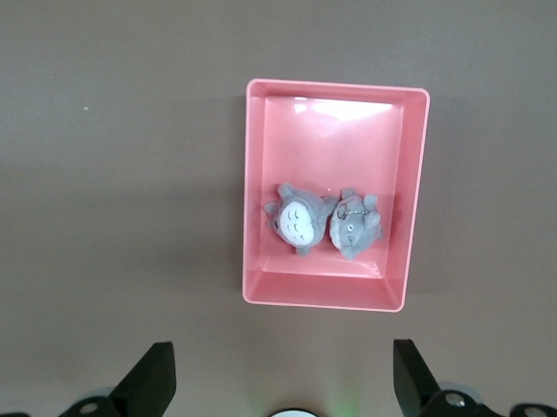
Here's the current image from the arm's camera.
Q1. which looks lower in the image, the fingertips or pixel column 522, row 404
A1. Pixel column 522, row 404.

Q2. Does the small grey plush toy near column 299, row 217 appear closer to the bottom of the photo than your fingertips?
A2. No.

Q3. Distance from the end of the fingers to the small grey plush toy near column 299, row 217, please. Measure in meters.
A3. 0.394 m.

